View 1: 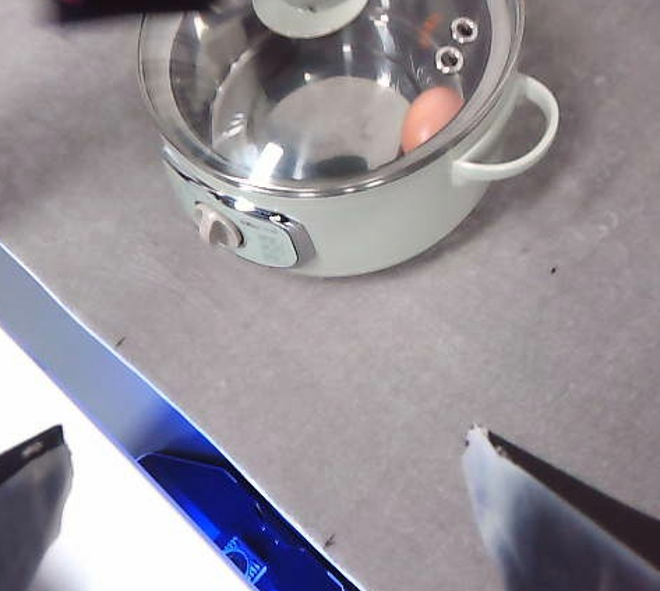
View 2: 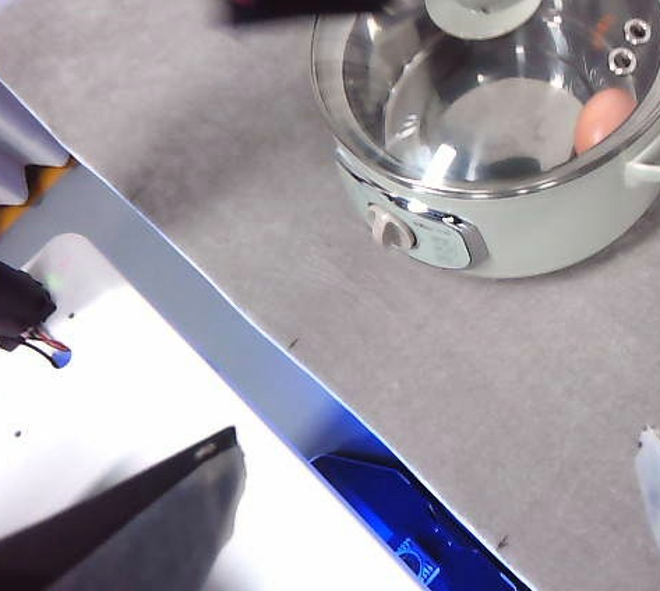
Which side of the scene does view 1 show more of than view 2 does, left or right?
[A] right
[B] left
[A] right
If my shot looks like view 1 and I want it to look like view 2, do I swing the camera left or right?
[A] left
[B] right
[A] left
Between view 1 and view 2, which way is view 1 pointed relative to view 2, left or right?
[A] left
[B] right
[B] right
